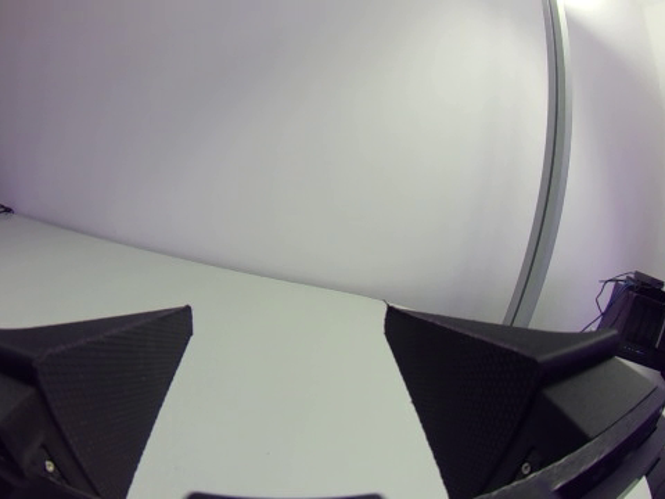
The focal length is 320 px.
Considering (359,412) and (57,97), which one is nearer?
(359,412)

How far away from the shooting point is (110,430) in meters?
0.05

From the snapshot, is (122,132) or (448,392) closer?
(448,392)

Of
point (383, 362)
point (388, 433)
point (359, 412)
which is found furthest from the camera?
point (383, 362)

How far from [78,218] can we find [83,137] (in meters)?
0.24

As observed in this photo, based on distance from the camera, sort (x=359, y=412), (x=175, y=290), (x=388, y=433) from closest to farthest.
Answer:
(x=388, y=433) → (x=359, y=412) → (x=175, y=290)

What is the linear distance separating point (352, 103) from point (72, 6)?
1006 millimetres

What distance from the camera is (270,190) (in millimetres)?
756

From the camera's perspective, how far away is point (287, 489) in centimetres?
21.7

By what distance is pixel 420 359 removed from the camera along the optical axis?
9.0 cm

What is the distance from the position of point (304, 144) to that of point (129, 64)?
556 millimetres

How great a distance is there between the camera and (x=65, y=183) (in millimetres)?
675

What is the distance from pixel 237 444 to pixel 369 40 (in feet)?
2.88

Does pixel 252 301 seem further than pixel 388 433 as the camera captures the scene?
Yes

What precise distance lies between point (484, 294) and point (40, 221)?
1.42 meters

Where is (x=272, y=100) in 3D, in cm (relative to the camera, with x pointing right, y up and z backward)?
(-14.2, 36.7, -70.7)

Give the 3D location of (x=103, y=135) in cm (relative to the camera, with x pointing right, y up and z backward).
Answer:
(-62.8, 31.5, -66.3)

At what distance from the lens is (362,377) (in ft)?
1.43

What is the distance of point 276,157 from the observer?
740 millimetres

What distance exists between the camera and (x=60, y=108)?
2.019 feet

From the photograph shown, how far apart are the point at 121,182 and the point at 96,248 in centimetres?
19.9

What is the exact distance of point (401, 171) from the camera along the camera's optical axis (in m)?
0.78

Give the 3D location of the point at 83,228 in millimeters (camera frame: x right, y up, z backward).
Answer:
(-722, 55, -713)
